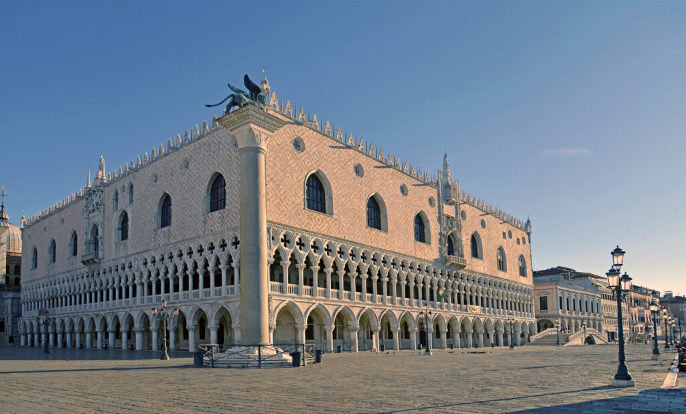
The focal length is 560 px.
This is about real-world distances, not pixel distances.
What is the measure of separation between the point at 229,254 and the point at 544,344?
44.1 m

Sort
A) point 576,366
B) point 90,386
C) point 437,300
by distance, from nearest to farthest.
point 90,386 < point 576,366 < point 437,300

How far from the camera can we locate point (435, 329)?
169ft

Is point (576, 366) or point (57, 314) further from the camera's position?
point (57, 314)

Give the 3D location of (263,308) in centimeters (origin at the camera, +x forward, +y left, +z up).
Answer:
(2630, 371, -474)

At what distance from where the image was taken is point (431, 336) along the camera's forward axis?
156 feet

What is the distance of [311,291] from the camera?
3456 centimetres

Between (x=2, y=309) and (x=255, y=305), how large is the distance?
57.8m

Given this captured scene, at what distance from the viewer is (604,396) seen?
11.2 m

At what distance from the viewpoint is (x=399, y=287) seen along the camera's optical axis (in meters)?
46.5

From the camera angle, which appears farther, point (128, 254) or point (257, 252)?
point (128, 254)

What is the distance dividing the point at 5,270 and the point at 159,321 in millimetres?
48916

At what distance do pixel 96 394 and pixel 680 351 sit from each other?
28095 millimetres

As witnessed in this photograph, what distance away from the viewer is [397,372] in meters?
18.2

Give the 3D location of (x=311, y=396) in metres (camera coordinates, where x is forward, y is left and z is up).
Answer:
(11.49, 0.64, -3.86)

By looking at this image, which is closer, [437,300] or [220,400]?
[220,400]

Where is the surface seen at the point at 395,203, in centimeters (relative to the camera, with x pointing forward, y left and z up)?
(4459, -416, 24)

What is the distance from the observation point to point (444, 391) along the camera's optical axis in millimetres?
12148

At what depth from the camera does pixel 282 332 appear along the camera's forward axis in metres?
35.2

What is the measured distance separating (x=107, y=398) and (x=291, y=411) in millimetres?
4361

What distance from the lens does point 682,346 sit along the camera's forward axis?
32344 mm

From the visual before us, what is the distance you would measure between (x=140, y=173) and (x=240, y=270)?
64.5 feet

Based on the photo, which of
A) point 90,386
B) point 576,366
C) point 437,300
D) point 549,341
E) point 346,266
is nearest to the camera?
point 90,386
